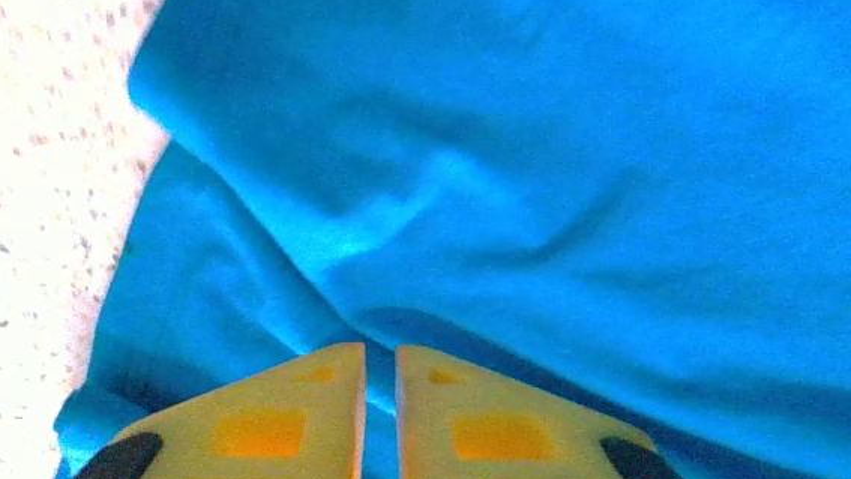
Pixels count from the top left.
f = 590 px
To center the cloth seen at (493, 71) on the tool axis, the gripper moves 3.0 cm to the right and 2.3 cm up.
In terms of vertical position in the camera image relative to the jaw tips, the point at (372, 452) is further down.
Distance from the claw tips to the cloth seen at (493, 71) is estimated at 9.2 cm.
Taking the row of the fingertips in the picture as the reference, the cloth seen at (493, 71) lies above it.
